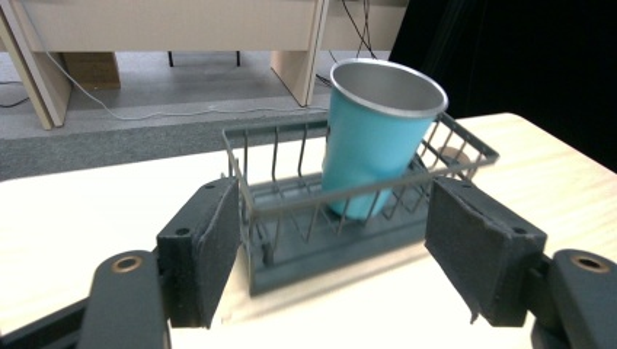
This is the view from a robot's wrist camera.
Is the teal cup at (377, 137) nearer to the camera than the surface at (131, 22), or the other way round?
the teal cup at (377, 137)
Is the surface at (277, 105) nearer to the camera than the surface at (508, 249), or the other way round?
the surface at (508, 249)
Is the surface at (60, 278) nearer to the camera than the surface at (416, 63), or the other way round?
the surface at (60, 278)
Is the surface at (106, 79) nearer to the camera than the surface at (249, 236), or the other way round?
the surface at (249, 236)
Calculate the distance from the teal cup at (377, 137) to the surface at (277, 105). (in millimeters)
roughly 1634 millimeters
